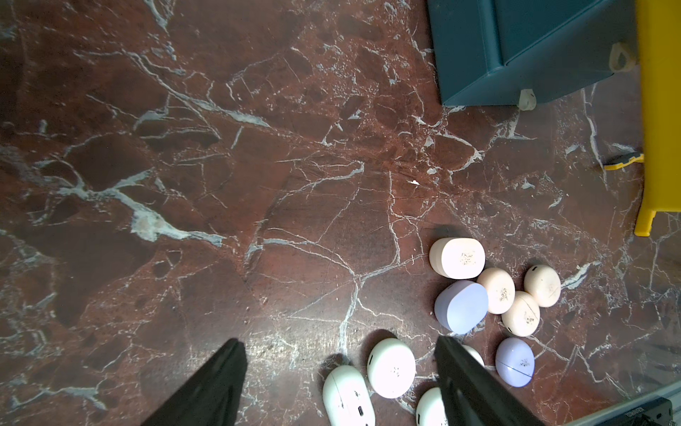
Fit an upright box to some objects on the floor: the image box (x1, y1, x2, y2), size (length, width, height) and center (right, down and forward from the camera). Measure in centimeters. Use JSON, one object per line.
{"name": "white round object", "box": [429, 238, 485, 279], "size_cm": [5.4, 4.0, 2.7], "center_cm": [12.5, 4.5, 26.4]}

